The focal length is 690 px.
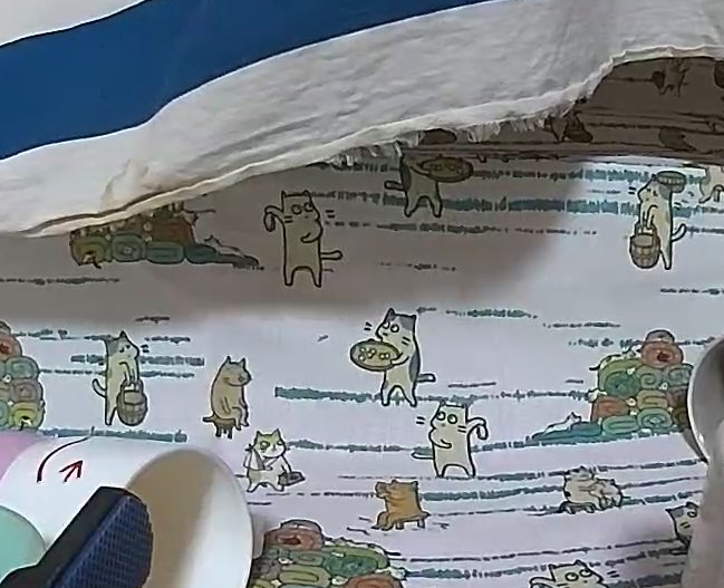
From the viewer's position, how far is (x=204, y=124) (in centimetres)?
26.7

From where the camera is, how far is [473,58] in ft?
0.82

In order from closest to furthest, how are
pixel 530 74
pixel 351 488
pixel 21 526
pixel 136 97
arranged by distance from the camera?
pixel 21 526
pixel 530 74
pixel 136 97
pixel 351 488

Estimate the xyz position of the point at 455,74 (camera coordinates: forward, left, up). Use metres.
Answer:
(0.251, -0.035, 0.084)

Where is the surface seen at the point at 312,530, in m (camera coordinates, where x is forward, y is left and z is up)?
(0.296, 0.023, -0.106)

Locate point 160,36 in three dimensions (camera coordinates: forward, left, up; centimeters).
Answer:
(28.8, 9.4, 11.6)

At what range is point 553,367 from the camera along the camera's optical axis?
37.6cm

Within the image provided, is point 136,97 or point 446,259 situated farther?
point 446,259

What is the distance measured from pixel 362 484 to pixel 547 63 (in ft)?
0.71

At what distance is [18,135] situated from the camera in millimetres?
297

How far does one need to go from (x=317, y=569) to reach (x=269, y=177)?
0.658ft

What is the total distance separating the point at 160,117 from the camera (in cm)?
27.9

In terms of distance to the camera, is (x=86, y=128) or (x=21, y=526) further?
(x=86, y=128)

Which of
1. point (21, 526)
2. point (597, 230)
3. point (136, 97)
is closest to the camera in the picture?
point (21, 526)

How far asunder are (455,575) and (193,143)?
0.20m

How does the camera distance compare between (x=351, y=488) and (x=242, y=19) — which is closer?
(x=242, y=19)

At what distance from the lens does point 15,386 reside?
0.38m

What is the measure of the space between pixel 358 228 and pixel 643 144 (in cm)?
20.3

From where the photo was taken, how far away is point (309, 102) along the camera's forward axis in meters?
0.26

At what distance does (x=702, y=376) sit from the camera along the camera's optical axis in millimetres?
332

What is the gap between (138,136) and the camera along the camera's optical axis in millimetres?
287

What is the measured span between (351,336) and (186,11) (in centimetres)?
18.9

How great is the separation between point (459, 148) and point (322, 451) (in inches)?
7.22
